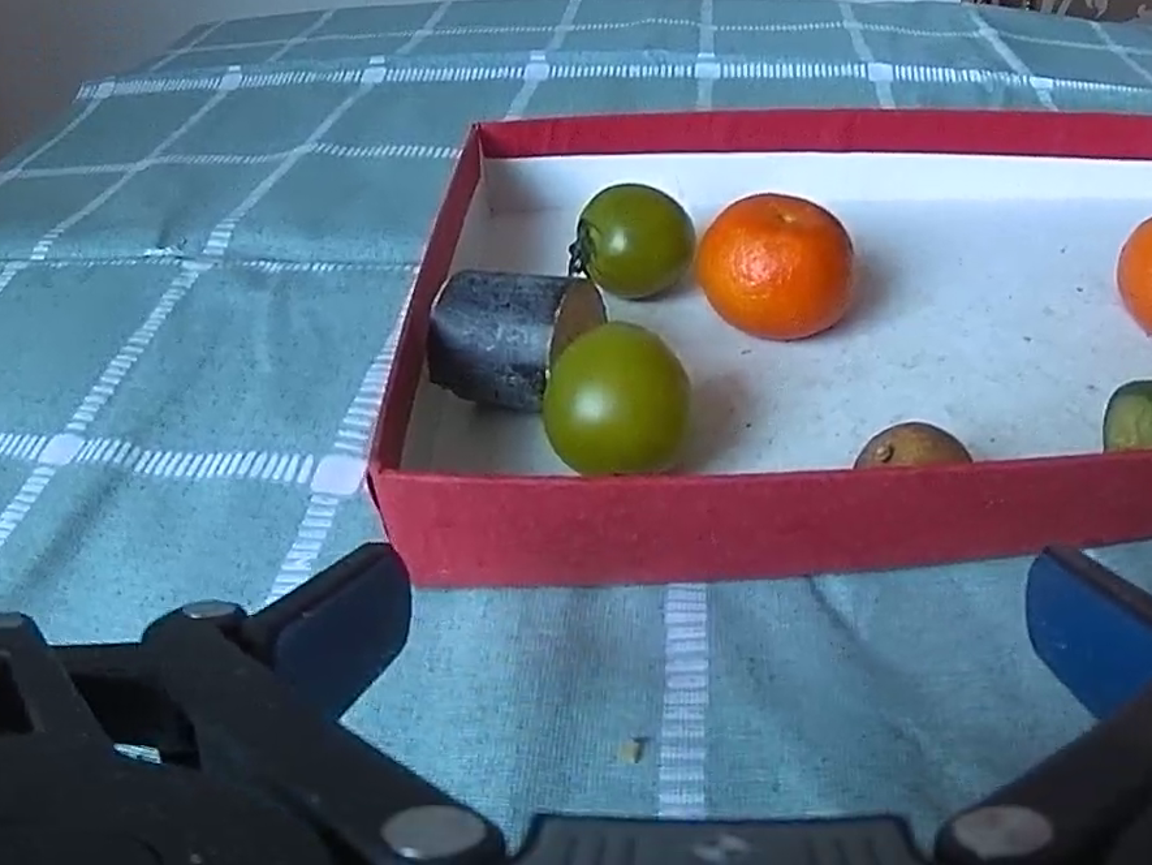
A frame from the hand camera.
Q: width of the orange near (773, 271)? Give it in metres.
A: ~0.044 m.
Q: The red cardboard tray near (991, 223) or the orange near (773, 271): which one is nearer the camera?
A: The orange.
